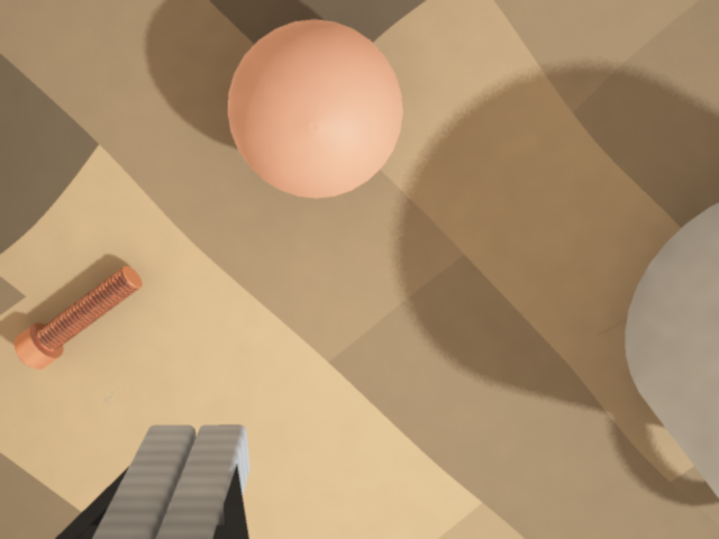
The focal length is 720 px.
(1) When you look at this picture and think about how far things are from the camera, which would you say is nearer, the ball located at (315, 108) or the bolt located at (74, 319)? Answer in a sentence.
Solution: In the comparison between the ball located at (315, 108) and the bolt located at (74, 319), the closer to the camera is the ball.
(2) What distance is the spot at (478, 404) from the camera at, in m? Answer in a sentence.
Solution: The camera sees the spot at (478, 404) at a depth of 0.236 m.
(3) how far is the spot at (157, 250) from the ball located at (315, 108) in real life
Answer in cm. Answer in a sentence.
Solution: The spot at (157, 250) lies at a distance from the ball located at (315, 108) of about 8.0 cm.
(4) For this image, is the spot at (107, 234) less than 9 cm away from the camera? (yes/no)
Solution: no
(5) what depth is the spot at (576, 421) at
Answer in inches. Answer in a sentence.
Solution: The spot at (576, 421) lies at roughly 9.4 in from the camera.
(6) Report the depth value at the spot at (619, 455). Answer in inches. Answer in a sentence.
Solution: Along the camera's viewing axis, the spot at (619, 455) is 9.7 in out.
